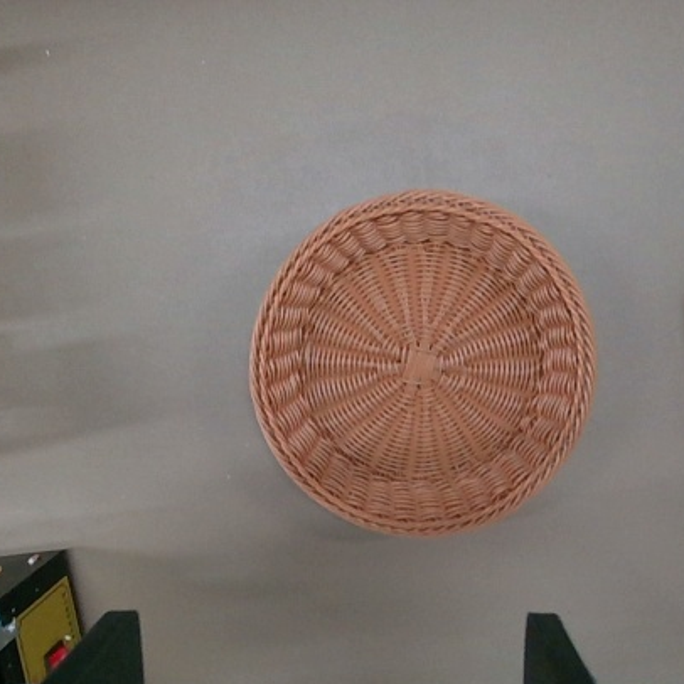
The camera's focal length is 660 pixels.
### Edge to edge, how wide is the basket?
Looks like 28.9 centimeters.

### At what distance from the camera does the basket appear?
Depth: 59.0 centimeters.

